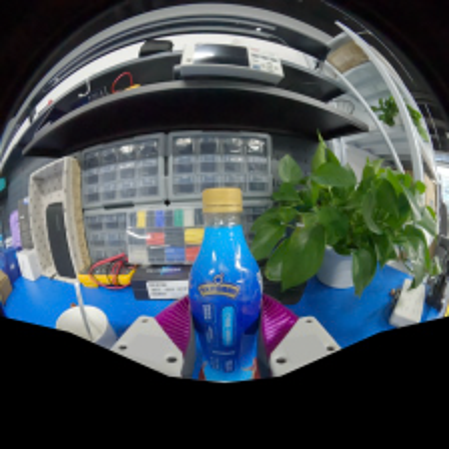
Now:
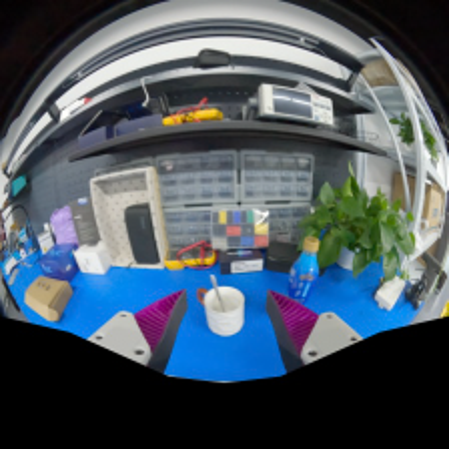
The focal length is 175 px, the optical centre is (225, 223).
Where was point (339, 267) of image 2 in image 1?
[328, 287]
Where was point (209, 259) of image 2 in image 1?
[123, 277]
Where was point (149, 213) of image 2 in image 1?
[61, 210]
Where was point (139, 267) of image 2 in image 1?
[60, 280]
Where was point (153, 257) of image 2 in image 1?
[69, 269]
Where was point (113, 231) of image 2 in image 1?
[45, 237]
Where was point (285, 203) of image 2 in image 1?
hidden
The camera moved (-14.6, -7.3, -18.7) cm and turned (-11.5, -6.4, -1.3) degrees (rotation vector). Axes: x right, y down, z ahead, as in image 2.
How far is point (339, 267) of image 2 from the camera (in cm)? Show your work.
In image 1: (328, 287)
Lens distortion: too large to triangulate
Depth ~ 52.6 cm
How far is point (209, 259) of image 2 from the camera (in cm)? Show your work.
In image 1: (123, 277)
Lens distortion: too large to triangulate
Depth ~ 57.5 cm
